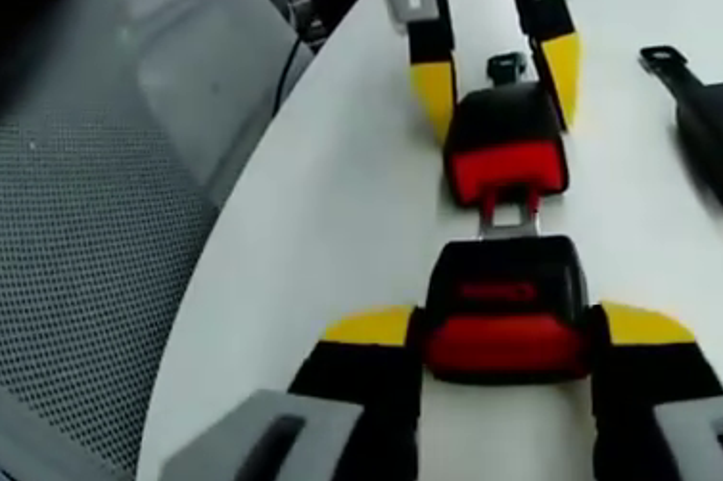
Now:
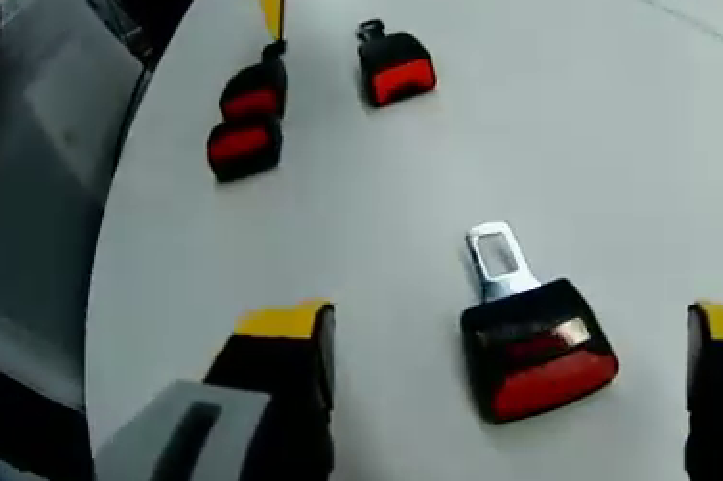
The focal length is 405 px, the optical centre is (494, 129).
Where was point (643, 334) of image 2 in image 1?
out of view
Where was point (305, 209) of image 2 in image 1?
hidden
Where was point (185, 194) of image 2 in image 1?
[345, 305]
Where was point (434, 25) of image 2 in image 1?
out of view
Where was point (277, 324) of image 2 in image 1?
on the gripper
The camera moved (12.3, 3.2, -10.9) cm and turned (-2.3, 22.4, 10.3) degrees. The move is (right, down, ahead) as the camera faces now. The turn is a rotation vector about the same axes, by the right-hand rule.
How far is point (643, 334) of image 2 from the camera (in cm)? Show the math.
Match in image 1: out of view, so can't triangulate
Depth ≈ 14.8 cm
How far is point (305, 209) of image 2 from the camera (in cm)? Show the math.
Match in image 1: hidden, so can't triangulate
Depth ≈ 21.1 cm
